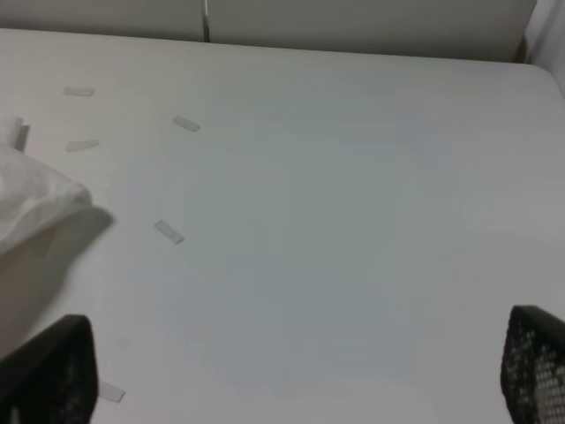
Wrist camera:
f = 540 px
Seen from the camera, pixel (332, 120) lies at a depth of 0.579 m.
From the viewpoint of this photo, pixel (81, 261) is 0.441 m away.
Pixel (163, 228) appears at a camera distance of 0.468 m.
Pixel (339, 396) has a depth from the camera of 0.381 m.
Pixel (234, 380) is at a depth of 0.384 m.
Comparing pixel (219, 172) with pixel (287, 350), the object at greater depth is pixel (219, 172).
